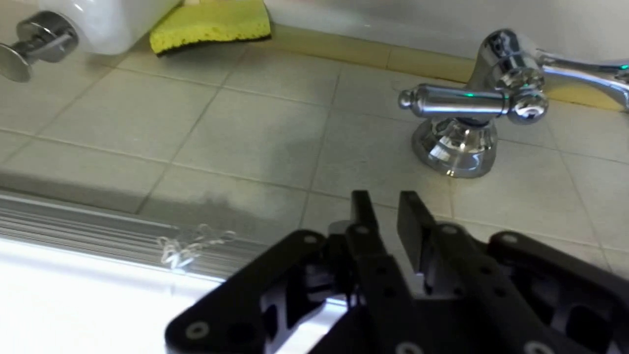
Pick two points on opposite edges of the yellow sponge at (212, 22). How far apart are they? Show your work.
Actual size ≈ 11.2 cm
Opposite edges: (151, 32), (267, 14)
Apparent size = √((267 - 151)² + (32 - 14)²) = 117 px
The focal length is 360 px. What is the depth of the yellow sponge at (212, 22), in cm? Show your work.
Depth = focal length × actual size / apparent size = 360 × 11.2 / 117 = 34.5 cm
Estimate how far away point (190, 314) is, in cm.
8.6
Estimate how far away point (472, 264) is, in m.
0.100
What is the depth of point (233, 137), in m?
0.302
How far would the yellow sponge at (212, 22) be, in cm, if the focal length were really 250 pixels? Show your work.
Depth = focal length × actual size / apparent size = 250 × 11.2 / 117 = 23.9 cm
